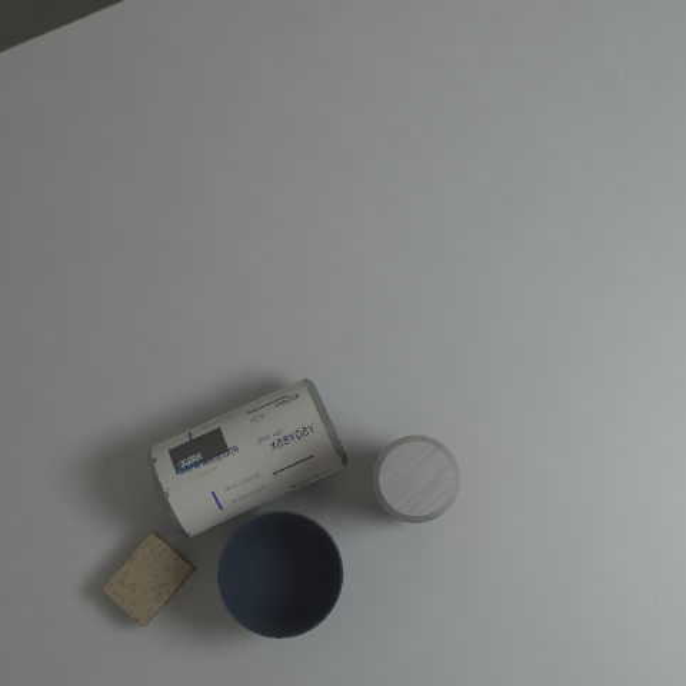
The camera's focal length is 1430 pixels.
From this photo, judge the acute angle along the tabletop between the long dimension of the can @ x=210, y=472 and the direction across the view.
Around 24 degrees
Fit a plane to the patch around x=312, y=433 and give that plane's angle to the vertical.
Around 79 degrees
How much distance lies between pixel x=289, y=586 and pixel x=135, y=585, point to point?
Around 0.105 m
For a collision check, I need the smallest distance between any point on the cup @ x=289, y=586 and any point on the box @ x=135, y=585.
Around 0.025 m
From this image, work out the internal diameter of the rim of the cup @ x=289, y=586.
Around 0.079 m
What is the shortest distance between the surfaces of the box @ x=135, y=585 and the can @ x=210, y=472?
Around 0.015 m
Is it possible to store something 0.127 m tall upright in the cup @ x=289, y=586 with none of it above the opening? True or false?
False
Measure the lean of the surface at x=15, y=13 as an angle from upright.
Around 0 degrees
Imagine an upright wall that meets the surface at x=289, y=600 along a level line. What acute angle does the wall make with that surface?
Around 90 degrees
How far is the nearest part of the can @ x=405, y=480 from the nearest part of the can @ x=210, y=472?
Around 0.021 m
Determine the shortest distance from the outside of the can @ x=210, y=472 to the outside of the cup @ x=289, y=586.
Around 0.008 m
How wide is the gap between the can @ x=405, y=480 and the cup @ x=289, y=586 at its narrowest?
Around 0.039 m
